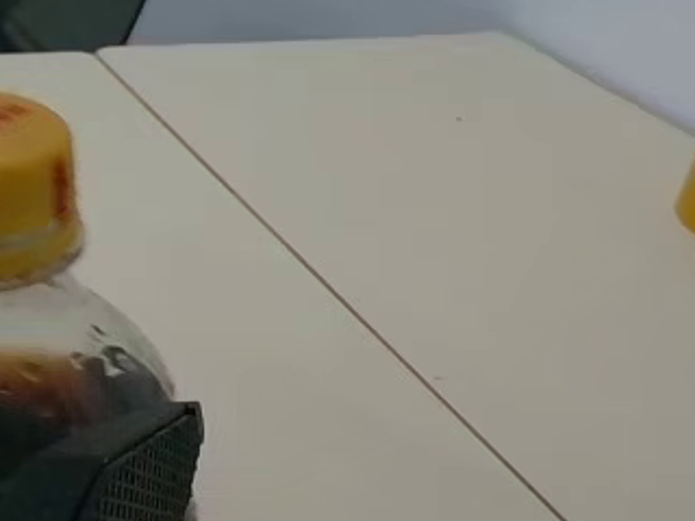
Distance, the surface at (552, 476) to the surface at (7, 194) (inches)? Use a full sentence.
The segment joining the surface at (552, 476) and the surface at (7, 194) has a length of 9.9 inches.
Which one is less deep in the scene, the surface at (552, 476) or the surface at (59, 350)? Use a full sentence.
The nearer to the camera, of the surface at (552, 476) and the surface at (59, 350), is the surface at (59, 350).
How much is the distance from the surface at (59, 350) to the surface at (689, 220) (inches)? Reply in plain English.
Straight-line distance, the surface at (59, 350) to the surface at (689, 220): 19.1 inches.
How far from the camera would you say the surface at (689, 220) is (inches)? Use a full sentence.
The camera depth at the surface at (689, 220) is 21.7 inches.
Estimate how far from the lens the surface at (40, 370) is. I need it in inches. Use a full sentence.
The depth of the surface at (40, 370) is 6.0 inches.
Compute the depth of the surface at (7, 194) in camera coordinates. I need it in inches. Use a full sentence.
The depth of the surface at (7, 194) is 5.3 inches.
From where this photo was taken, how far away is the surface at (648, 200) (inches)? Use a full sentence.
The surface at (648, 200) is at a depth of 23.0 inches.
Give me the direct distance from the surface at (40, 370) to the surface at (22, 107). I need it in inches. Use a full sentence.
Between the surface at (40, 370) and the surface at (22, 107), the distance is 1.8 inches.
